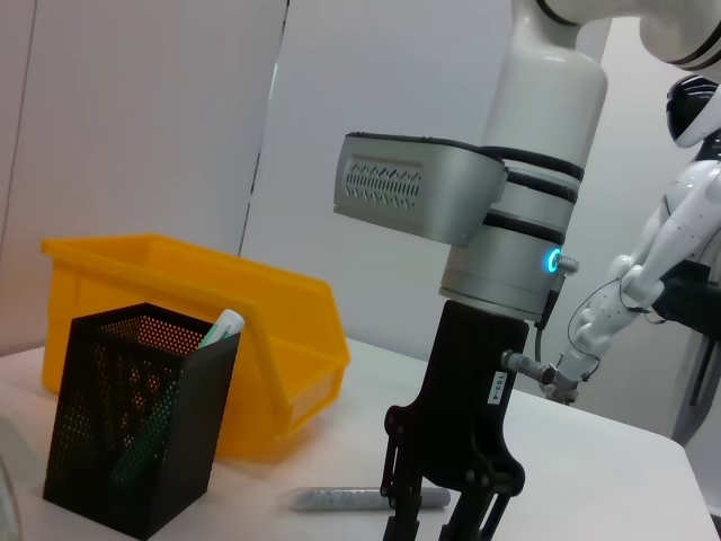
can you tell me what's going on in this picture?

a white and black robot arm with a gripper reaches down toward a grey marker-like object on a table, near a yellow bin and a black mesh cup, with another robot arm in the background.

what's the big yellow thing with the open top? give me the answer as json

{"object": "plastic storage bin"}

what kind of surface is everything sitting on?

it's all on a plain white tabletop.

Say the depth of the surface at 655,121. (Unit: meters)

About 2.319 m

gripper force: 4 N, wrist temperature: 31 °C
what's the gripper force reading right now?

it's 4 N

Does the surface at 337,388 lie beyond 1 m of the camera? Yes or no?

No

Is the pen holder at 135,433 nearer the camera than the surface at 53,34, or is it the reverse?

The pen holder at 135,433

